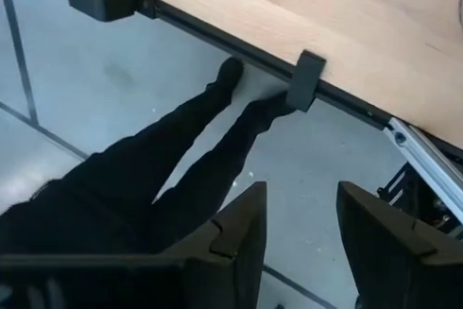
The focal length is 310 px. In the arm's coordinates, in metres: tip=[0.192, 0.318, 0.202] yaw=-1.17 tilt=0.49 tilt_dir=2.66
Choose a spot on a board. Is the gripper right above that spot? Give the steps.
Board: pixel (370, 17)
Spot straight below the gripper: (376, 23)
Error right in the picture ≈ -0.006 m
Error up in the picture ≈ 0.005 m
Picture right, in the arm's axes = (cos(yaw), sin(yaw)) = (cos(-1.17), sin(-1.17)) = (0.390, -0.921)
Picture up, in the arm's axes = (-sin(yaw), cos(yaw)) = (0.921, 0.390)
Move = error right × picture right + error up × picture up = -0.006 × (0.390, -0.921) + 0.005 × (0.921, 0.390) = (0.002, 0.007) m
Goal = tip + move = (0.192, 0.318) + (0.002, 0.007) = (0.194, 0.325) m
Distance to move = √(0.002² + 0.007²) = 0.007 m
Lined up (within 0.02 m)? 0.007 < 0.02, so yes
